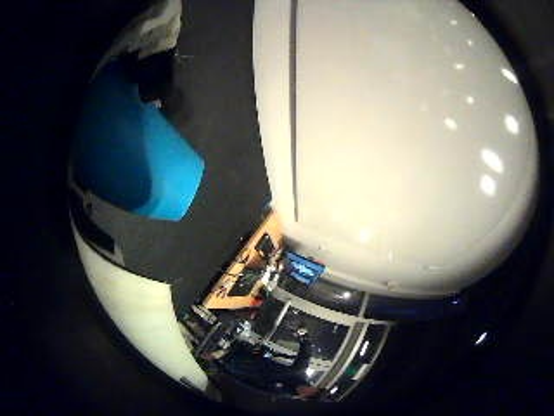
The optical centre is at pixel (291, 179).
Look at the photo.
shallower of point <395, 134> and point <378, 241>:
point <395, 134>
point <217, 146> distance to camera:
36.8 cm
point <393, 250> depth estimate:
63.5 cm
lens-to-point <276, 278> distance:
126.3 cm
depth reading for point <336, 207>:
63.2 cm
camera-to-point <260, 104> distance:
49.8 cm
